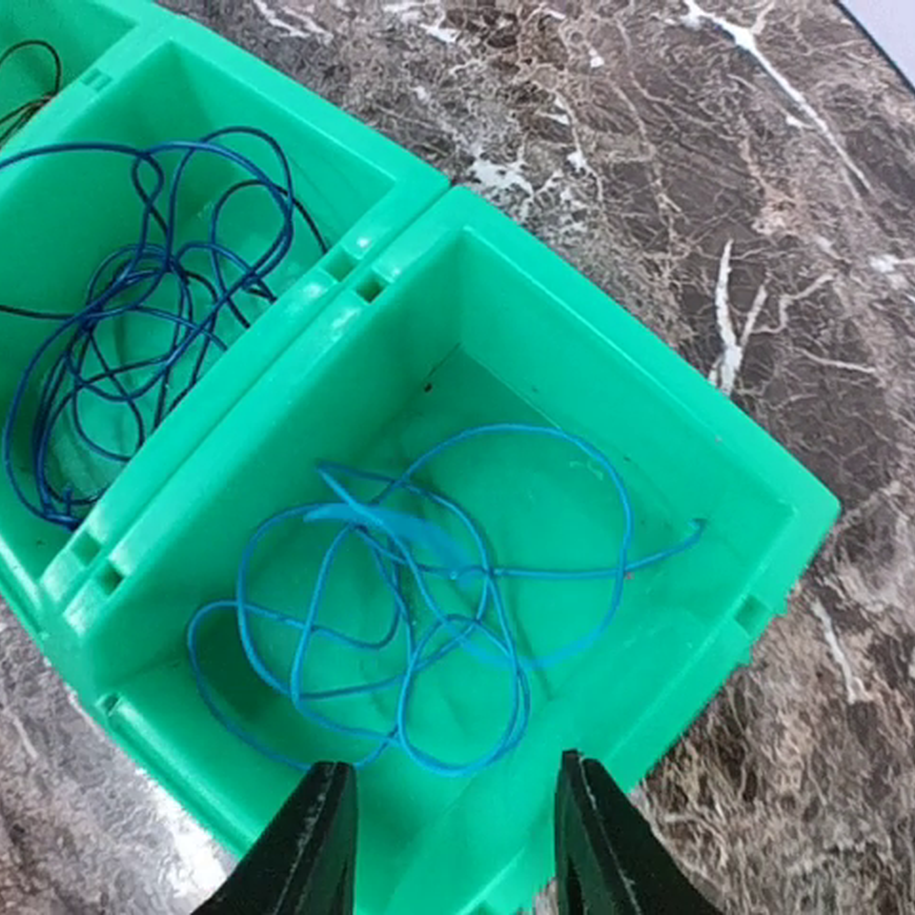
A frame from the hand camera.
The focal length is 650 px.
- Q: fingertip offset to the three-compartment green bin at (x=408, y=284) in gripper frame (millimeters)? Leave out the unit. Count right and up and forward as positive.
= -11, +60, +85
